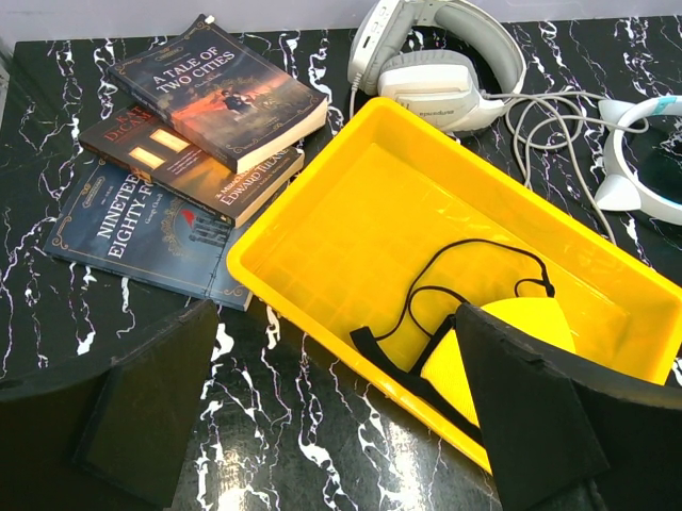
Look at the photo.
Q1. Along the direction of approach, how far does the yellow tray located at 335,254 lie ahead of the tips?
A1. 201 millimetres

